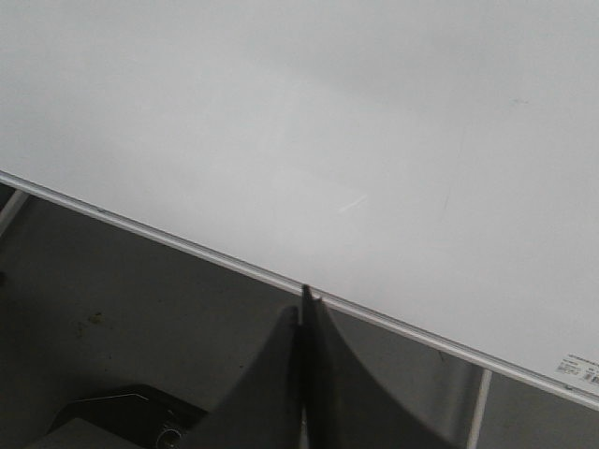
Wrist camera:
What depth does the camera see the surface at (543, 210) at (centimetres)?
36.4
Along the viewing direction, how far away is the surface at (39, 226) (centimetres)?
127.4
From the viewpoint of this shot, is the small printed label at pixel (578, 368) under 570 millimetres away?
yes
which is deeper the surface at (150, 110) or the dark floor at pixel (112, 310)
dark floor at pixel (112, 310)
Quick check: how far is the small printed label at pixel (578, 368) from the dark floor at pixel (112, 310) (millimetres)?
1051
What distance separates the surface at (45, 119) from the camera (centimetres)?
48.1
